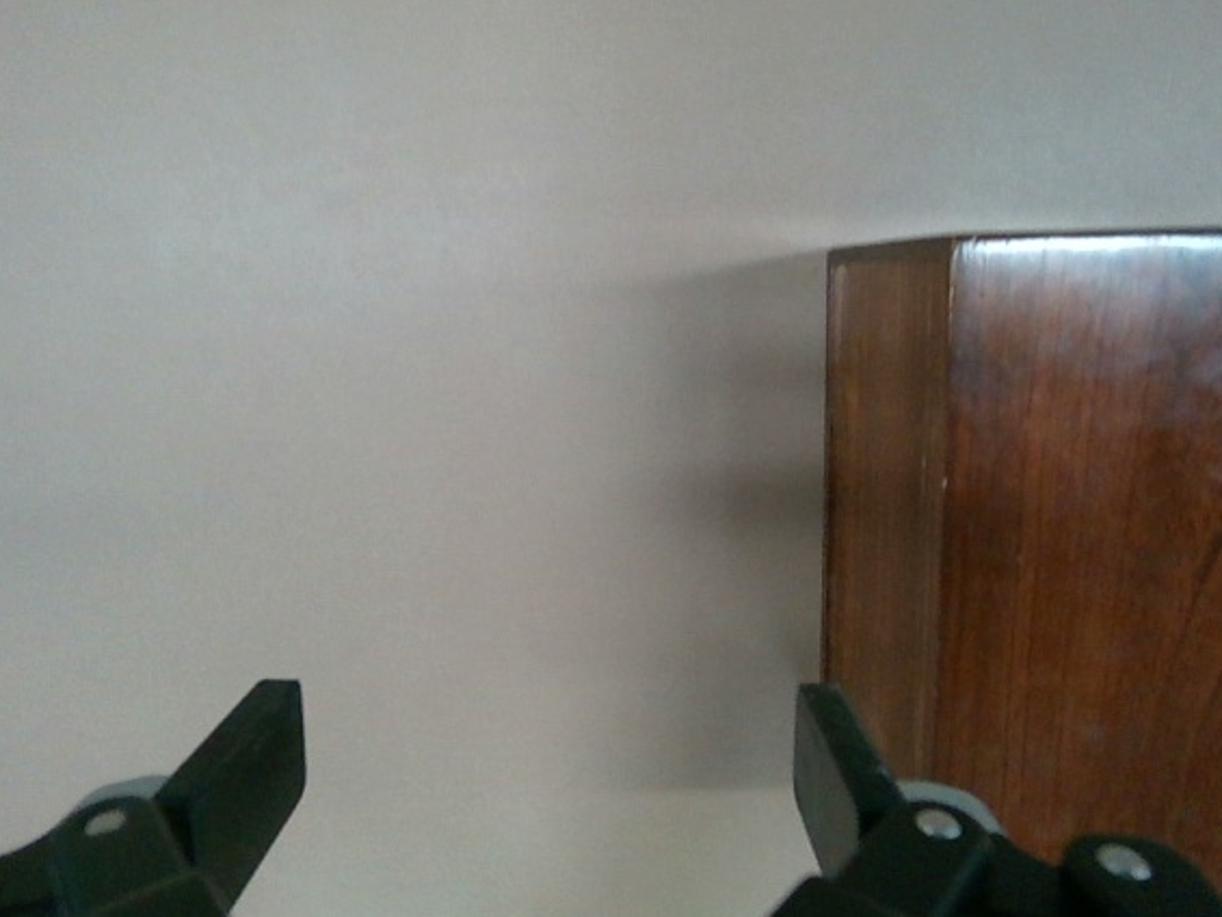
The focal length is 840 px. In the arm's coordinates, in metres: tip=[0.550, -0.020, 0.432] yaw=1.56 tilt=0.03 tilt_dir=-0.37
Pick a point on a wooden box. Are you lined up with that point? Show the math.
Wooden box: at (1058, 407)
Going straight down, the gripper lands at: (593, 428)
Gap right in the image ≈ 0.220 m
Gap up in the image ≈ 0.034 m
Image right, in the arm's axes = (cos(yaw), sin(yaw)) = (cos(1.56), sin(1.56)) = (0.011, 1.000)
Image up, in the arm's axes = (-sin(yaw), cos(yaw)) = (-1.000, 0.011)
Move = gap right · image right + gap up · image up = 0.220 · (0.011, 1.000) + 0.034 · (-1.000, 0.011) = (-0.032, 0.220) m
Goal = tip + move = (0.550, -0.020) + (-0.032, 0.220) = (0.518, 0.200) m
Length of the move = √((-0.032)² + 0.220²) = 0.222 m
Lined up (within 0.02 m)? 0.222 ≥ 0.02, so no
